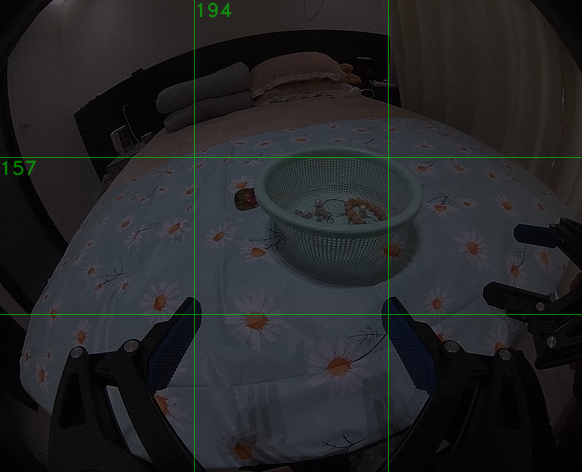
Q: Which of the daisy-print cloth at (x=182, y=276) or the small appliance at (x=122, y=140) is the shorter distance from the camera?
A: the daisy-print cloth
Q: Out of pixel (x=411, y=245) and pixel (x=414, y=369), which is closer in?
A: pixel (x=414, y=369)
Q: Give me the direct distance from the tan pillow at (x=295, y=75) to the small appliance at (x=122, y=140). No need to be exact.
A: approximately 1.37 metres
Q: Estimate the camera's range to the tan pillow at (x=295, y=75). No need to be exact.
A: approximately 1.19 metres
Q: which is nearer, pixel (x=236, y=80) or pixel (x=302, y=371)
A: pixel (x=302, y=371)
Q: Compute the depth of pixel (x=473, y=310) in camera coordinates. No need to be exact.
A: approximately 0.19 metres
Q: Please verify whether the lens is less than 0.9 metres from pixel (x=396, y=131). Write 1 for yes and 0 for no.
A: 1
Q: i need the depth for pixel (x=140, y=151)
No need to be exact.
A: approximately 0.98 metres
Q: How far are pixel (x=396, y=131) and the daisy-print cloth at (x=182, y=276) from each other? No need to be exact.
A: approximately 0.69 metres
